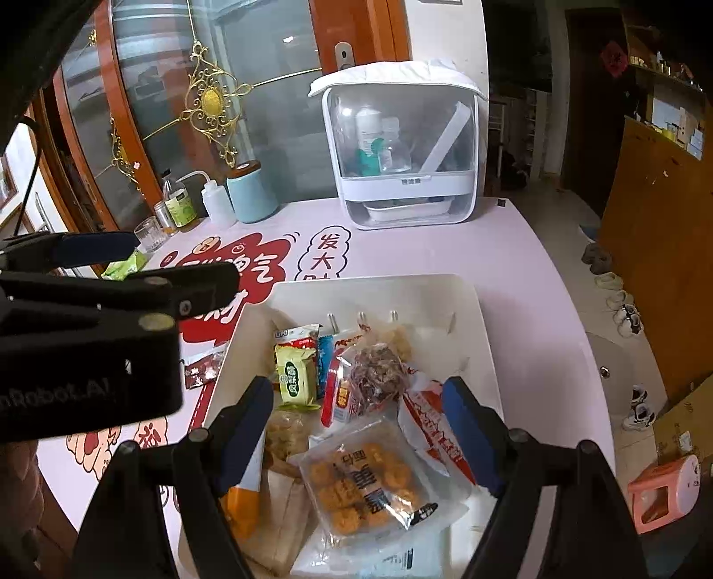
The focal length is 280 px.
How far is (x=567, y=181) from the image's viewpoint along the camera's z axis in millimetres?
2086

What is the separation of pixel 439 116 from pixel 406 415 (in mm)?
424

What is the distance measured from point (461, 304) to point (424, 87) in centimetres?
33.4

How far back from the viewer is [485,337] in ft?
0.69

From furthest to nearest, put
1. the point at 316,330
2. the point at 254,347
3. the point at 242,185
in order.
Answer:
the point at 242,185 > the point at 316,330 > the point at 254,347

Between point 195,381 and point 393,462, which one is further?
point 195,381

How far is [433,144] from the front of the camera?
374 mm

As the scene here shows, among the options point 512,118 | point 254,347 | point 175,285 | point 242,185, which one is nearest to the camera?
point 175,285

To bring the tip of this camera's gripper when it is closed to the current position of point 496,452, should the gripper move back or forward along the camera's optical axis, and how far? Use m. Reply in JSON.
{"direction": "back", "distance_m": 0.064}

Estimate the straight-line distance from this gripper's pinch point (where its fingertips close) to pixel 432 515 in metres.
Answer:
0.12

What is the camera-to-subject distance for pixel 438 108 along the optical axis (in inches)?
13.09

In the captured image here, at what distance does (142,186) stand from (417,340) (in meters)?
0.96

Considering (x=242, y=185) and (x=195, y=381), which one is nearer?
(x=195, y=381)

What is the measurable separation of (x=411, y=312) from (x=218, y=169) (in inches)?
26.73

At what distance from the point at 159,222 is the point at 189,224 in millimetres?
121

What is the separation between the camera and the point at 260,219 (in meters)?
0.60

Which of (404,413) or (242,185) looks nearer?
(404,413)

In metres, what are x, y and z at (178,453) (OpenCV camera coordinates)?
(-0.054, 0.044, 0.060)

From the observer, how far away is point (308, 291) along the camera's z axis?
0.985 feet

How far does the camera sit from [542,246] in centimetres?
41.1

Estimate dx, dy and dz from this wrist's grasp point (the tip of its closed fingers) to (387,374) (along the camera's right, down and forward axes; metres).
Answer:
(0.025, 0.021, 0.095)

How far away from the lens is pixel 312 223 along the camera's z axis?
552 millimetres

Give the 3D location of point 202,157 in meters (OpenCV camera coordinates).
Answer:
(-0.436, -0.420, 0.595)

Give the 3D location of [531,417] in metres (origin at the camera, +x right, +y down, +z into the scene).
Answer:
(0.190, 0.121, 0.234)

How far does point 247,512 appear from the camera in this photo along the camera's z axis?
6.35 inches

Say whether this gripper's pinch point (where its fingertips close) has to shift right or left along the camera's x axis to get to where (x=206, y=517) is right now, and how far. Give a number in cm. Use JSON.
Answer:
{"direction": "left", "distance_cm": 3.6}

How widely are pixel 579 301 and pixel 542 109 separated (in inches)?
83.76
